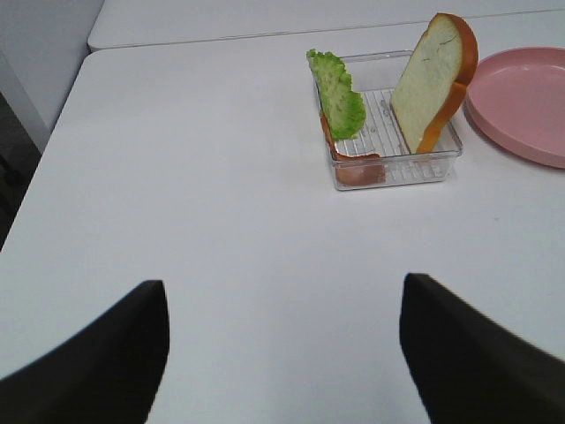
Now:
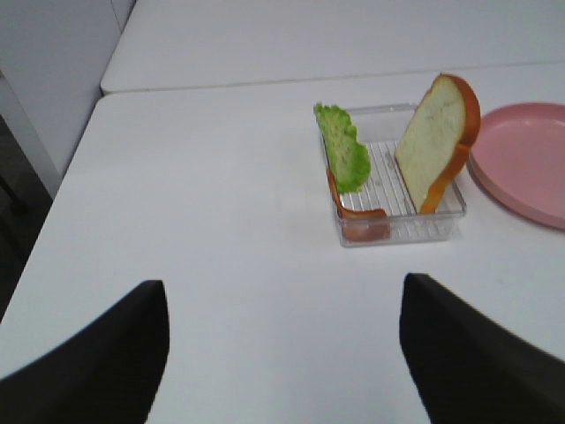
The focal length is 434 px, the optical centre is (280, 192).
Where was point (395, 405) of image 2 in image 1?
[390, 338]
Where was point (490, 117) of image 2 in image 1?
[488, 63]
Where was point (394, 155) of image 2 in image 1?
[389, 103]
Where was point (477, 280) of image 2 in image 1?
[472, 220]
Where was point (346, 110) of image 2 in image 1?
[340, 58]
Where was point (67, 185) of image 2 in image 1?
[57, 139]
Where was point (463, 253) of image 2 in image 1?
[458, 194]
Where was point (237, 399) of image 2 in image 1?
[233, 336]
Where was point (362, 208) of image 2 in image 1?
[356, 153]
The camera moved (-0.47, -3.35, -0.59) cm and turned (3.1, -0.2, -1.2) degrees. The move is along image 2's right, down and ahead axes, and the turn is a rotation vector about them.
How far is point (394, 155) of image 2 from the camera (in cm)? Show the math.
Match in image 1: (389, 103)
Lens distortion: small
With the camera's turn undone = (389, 103) rotated by (-3.1, 0.2, 1.2) degrees = (391, 129)
Parallax in y = 129 - 155 = -26 px
Pixels from centre = 129 - 192 = -63 px
Depth = (focal length * move down - pixels from centre * move ahead) / parallax = (434 * (-3.35) - (-63) * (-0.59)) / (-26) = (-1453.9 - 37.17) / (-26) = -1491.07 / (-26) = 57.3 cm
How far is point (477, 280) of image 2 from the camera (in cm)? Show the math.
Match in image 1: (472, 220)
Lens distortion: small
With the camera's turn undone = (472, 220) rotated by (-3.1, 0.2, 1.2) degrees = (474, 248)
Parallax in y = 248 - 280 = -32 px
Pixels from centre = 248 - 192 = 56 px
Depth = (focal length * move down - pixels from centre * move ahead) / parallax = (434 * (-3.35) - 56 * (-0.59)) / (-32) = (-1453.9 - (-33.04)) / (-32) = -1420.86 / (-32) = 44.4 cm
